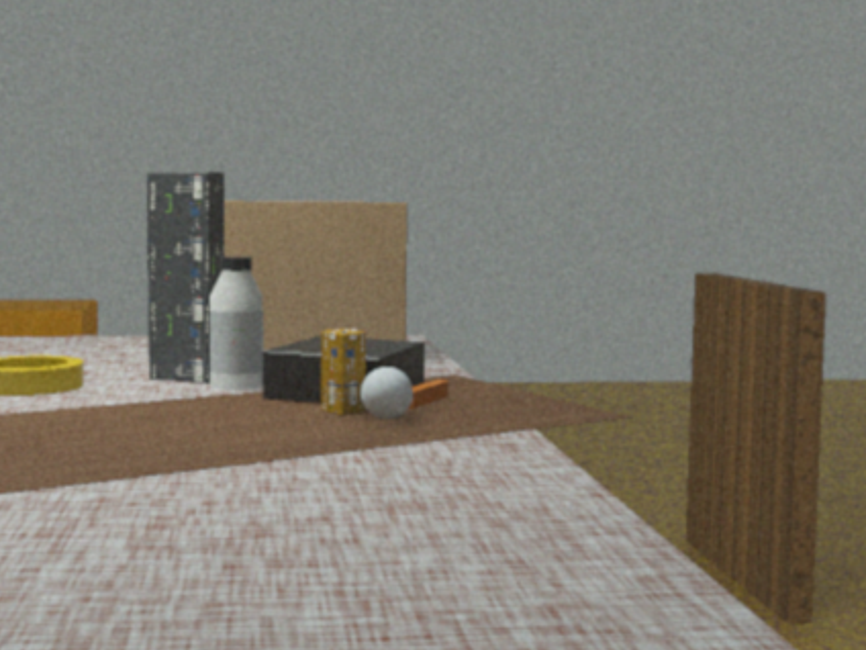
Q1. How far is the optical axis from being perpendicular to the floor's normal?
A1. 6°

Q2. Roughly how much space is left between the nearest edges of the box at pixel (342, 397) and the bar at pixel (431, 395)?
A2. 42 millimetres

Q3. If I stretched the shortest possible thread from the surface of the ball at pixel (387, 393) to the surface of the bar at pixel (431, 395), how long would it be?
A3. 31 millimetres

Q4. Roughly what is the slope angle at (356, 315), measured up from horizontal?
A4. 90°

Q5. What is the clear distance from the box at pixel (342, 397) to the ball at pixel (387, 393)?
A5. 10 millimetres

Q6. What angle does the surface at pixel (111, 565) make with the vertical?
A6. 90°

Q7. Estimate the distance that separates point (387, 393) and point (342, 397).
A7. 49 millimetres

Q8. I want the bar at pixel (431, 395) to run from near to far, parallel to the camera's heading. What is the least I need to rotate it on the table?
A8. 26°

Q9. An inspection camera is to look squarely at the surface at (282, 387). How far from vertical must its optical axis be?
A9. 90°

